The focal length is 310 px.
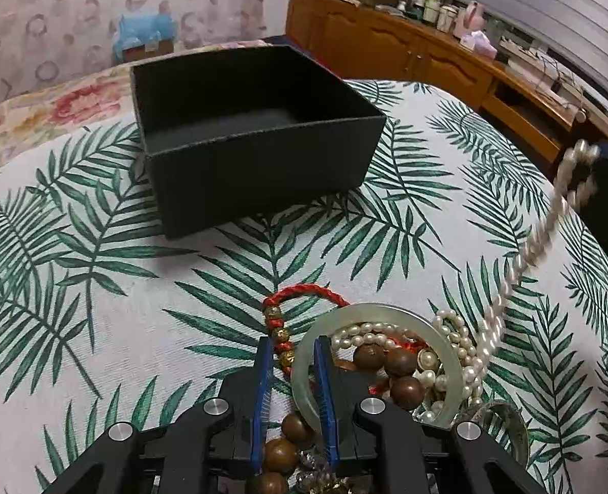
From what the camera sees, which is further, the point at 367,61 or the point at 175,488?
the point at 367,61

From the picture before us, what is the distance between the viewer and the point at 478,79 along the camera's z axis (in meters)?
1.00

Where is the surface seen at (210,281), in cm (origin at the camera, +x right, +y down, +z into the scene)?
(-4.5, 1.6, 14.6)

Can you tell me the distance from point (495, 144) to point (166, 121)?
0.34 meters

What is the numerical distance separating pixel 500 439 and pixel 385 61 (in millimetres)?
1634

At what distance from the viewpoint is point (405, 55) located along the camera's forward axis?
123.0cm

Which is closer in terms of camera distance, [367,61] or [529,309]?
[529,309]

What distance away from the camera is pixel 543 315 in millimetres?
168

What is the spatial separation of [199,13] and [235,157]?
2035 mm

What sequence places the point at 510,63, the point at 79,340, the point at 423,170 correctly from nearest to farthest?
the point at 79,340
the point at 423,170
the point at 510,63

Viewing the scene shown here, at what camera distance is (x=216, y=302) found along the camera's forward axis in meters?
0.14

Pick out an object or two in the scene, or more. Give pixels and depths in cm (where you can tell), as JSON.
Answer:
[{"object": "black box", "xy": [264, 177], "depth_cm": 15.3}, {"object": "pearl strand", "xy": [534, 248]}]

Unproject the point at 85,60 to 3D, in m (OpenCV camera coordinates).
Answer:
(-1.267, -1.137, 1.273)

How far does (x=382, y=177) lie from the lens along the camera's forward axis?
0.714 ft

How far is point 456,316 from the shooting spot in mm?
152

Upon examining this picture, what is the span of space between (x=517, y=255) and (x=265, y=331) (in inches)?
7.52

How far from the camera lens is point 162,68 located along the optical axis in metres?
0.18

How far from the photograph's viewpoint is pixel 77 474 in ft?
0.14
